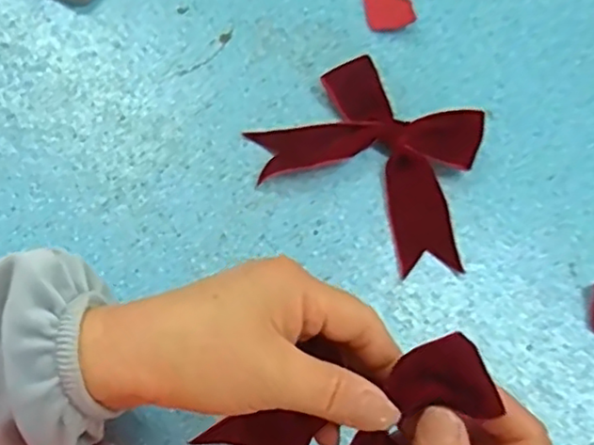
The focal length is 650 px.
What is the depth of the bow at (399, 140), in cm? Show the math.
Edge pixels: (248, 132), (462, 272)
Actual size ≈ 16.5 cm
Size in the image = √((462 - 248)² + (272 - 132)²) = 256 px
Depth = focal length · actual size / size in the image = 650 · 16.5 / 256 = 41.9 cm
